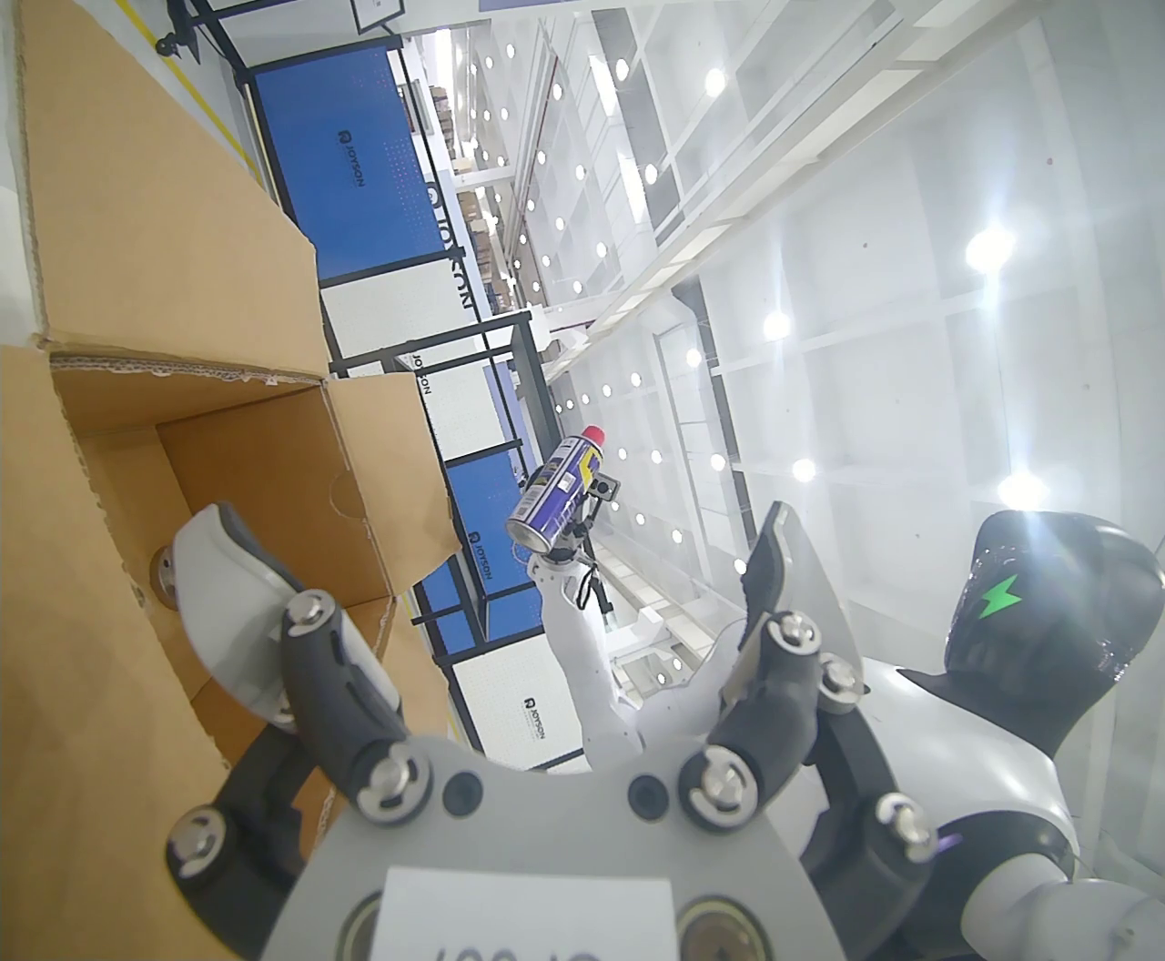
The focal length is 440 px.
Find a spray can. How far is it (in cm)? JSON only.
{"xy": [552, 495], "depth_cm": 55.1}
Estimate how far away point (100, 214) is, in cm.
13.2
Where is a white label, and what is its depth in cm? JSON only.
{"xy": [434, 915], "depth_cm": 5.0}
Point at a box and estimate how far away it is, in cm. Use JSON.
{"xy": [212, 359], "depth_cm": 20.1}
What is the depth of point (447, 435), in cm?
303.2
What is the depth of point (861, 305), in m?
4.241
